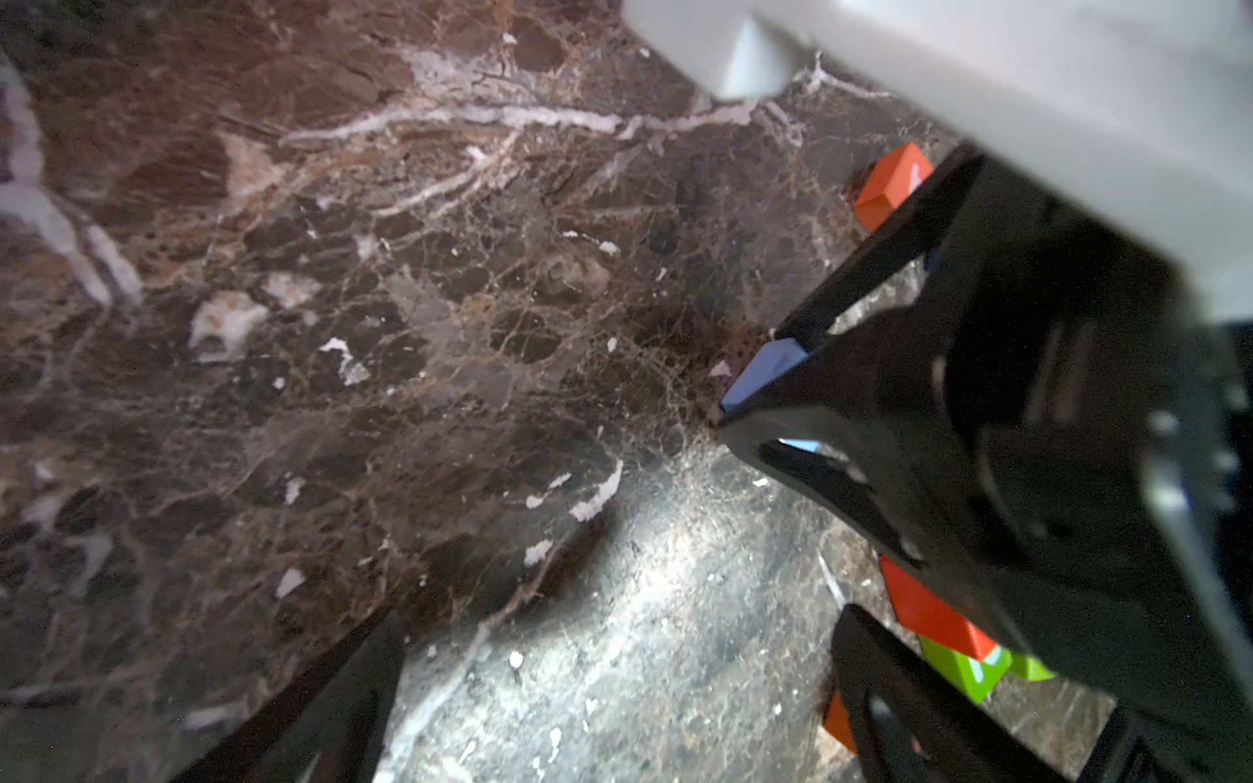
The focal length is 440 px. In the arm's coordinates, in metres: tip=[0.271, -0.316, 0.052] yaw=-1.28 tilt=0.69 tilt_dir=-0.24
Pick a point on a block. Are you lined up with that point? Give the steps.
Block: at (902, 169)
Where the gripper would land if it went straight down: (568, 579)
Offset right in the picture ≈ 0.128 m
Offset up in the picture ≈ 0.134 m
Picture right, in the arm's axes = (cos(yaw), sin(yaw)) = (cos(-1.28), sin(-1.28)) = (0.287, -0.958)
Picture up, in the arm's axes = (-sin(yaw), cos(yaw)) = (0.958, 0.287)
Move = offset right * picture right + offset up * picture up = 0.128 * (0.287, -0.958) + 0.134 * (0.958, 0.287) = (0.165, -0.084) m
Target = tip + move = (0.271, -0.316) + (0.165, -0.084) = (0.436, -0.400) m
Distance to move = sqrt(0.165^2 + (-0.084)^2) = 0.185 m
Lined up (within 0.02 m)? 0.185 >= 0.02, so no
